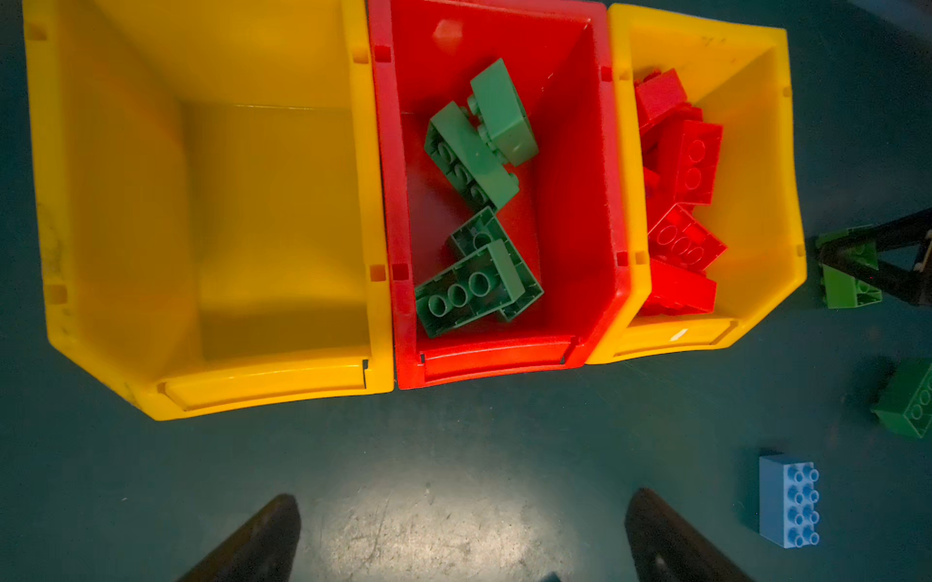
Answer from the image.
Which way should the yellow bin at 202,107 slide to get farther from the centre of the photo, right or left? Left.
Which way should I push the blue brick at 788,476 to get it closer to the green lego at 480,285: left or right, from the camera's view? Left.
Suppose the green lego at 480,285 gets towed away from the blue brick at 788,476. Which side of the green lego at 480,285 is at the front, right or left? Left.
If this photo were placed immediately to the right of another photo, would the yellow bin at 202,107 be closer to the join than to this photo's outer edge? Yes.
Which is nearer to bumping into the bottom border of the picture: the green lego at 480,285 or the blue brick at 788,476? The blue brick.
